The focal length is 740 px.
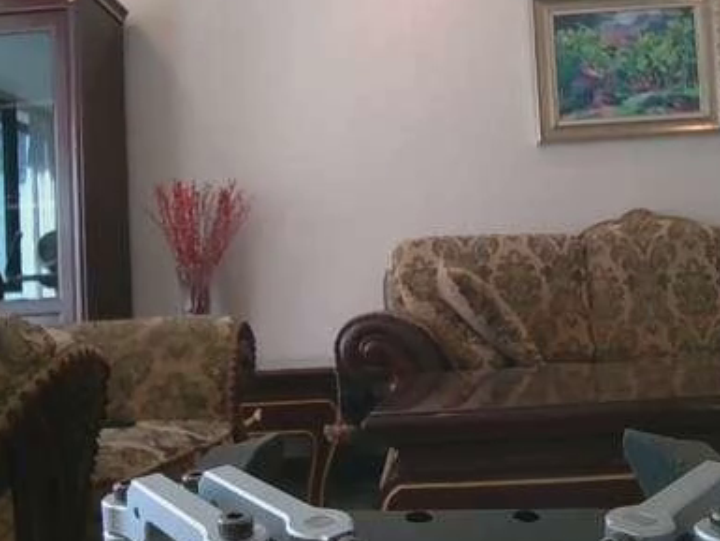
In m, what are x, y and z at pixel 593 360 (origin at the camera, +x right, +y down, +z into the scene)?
(0.818, 0.315, 2.520)

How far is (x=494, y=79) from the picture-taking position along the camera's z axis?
3.058 meters

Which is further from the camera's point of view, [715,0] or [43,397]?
[715,0]

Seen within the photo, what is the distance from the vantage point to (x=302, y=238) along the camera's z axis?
10.214 ft

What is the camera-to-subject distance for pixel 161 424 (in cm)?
146.3

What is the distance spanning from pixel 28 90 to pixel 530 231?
202.9 centimetres

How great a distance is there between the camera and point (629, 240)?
2692 millimetres

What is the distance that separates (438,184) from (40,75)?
1596 mm

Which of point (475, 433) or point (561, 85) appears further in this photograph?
point (561, 85)

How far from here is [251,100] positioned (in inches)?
125.40

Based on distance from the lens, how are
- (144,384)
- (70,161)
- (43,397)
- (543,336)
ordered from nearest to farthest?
(43,397) < (144,384) < (543,336) < (70,161)

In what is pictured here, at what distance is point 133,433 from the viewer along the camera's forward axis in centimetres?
131.2

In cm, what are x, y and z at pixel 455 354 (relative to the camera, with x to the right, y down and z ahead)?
(29.0, 25.6, 221.8)

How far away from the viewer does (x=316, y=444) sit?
2.219 m

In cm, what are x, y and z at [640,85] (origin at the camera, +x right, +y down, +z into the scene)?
(115.9, -76.5, 296.9)

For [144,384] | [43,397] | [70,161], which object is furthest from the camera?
[70,161]

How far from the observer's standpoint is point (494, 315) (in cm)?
223.4

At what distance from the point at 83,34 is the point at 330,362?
1.631 m

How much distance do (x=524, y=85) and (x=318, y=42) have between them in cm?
89.1

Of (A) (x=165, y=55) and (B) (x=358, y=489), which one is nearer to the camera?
(B) (x=358, y=489)

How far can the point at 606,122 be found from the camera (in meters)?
2.978

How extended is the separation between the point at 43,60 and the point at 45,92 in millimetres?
121

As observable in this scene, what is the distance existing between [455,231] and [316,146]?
683mm
